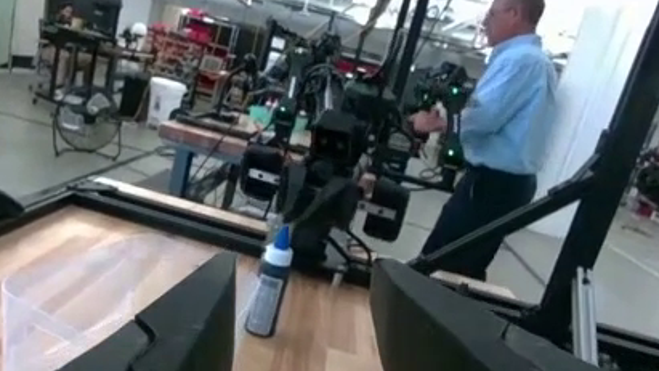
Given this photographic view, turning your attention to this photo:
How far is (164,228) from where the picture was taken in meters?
0.82

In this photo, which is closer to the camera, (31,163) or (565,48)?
(31,163)

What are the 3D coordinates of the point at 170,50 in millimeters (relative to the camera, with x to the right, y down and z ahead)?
(-1640, -1389, 5206)

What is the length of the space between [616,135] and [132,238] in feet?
2.24

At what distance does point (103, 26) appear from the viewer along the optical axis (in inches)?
200.86

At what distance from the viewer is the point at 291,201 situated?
574 millimetres

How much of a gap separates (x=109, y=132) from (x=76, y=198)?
4.43m

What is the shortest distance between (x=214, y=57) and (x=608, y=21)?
346.5cm

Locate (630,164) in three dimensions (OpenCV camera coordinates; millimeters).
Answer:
(388, -27, 723)

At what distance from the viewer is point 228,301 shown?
0.282ft

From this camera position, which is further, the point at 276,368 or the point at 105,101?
the point at 105,101

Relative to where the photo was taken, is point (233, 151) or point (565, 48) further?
point (565, 48)

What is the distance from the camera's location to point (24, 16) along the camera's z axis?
531.6 cm

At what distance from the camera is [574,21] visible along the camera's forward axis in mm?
4894

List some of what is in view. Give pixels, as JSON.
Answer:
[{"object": "person", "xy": [504, 108]}]

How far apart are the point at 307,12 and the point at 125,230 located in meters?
4.96

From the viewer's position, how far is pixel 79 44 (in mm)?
4905

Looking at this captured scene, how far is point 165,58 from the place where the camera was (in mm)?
5223
